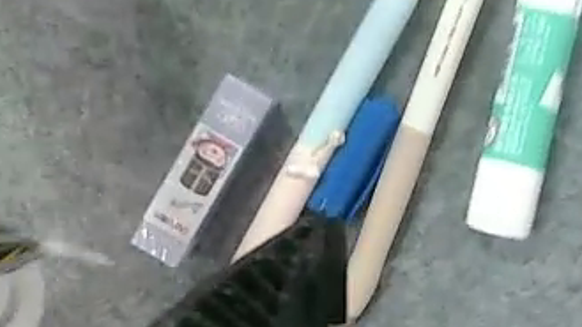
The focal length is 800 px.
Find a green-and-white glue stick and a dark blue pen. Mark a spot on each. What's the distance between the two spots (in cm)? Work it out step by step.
Green-and-white glue stick: at (528, 94), depth ~ 23.3 cm
Dark blue pen: at (356, 159), depth ~ 24.0 cm
Gap across the image ~ 5.4 cm
Depth gap = 24.0 - 23.3 = 0.7 cm
Distance = sqrt(gap across the image**2 + depth gap**2) = sqrt(5.4**2 + 0.7**2) = 5.4 cm
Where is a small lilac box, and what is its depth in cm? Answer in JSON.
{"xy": [204, 167], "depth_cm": 23.6}
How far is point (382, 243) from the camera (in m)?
0.245
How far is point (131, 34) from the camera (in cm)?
25.0
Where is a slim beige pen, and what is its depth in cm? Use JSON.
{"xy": [439, 69], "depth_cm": 24.0}
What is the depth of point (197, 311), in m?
0.105
